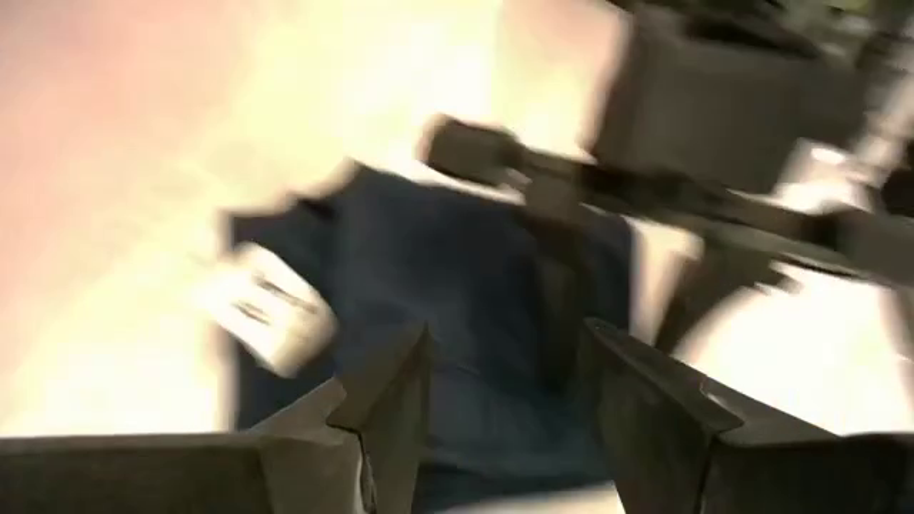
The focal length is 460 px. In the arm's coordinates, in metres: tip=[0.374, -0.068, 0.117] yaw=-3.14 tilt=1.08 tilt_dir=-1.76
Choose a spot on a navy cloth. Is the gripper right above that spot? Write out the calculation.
Navy cloth: pixel (414, 252)
Spot straight below the gripper: (396, 475)
Error right in the picture ~ -0.004 m
Error up in the picture ~ 0.112 m
Picture right, in the arm's axes = (cos(yaw), sin(yaw)) = (cos(-3.14), sin(-3.14)) = (-1.000, -0.002)
Picture up, in the arm's axes = (-sin(yaw), cos(yaw)) = (0.002, -1.000)
Move = error right * picture right + error up * picture up = -0.004 * (-1.000, -0.002) + 0.112 * (0.002, -1.000) = (0.004, -0.112) m
Goal = tip + move = (0.374, -0.068) + (0.004, -0.112) = (0.378, -0.180) m
Distance to move = sqrt(0.004**2 + (-0.112)**2) = 0.112 m
Lined up (within 0.02 m)? 0.112 >= 0.02, so no
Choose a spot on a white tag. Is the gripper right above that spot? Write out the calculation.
White tag: pixel (264, 304)
Spot straight below the gripper: (396, 475)
Error right in the picture ~ -0.071 m
Error up in the picture ~ 0.069 m
Picture right, in the arm's axes = (cos(yaw), sin(yaw)) = (cos(-3.14), sin(-3.14)) = (-1.000, -0.002)
Picture up, in the arm's axes = (-sin(yaw), cos(yaw)) = (0.002, -1.000)
Move = error right * picture right + error up * picture up = -0.071 * (-1.000, -0.002) + 0.069 * (0.002, -1.000) = (0.071, -0.069) m
Goal = tip + move = (0.374, -0.068) + (0.071, -0.069) = (0.445, -0.137) m
Distance to move = sqrt(0.071**2 + (-0.069)**2) = 0.099 m
Lined up (within 0.02 m)? 0.099 >= 0.02, so no
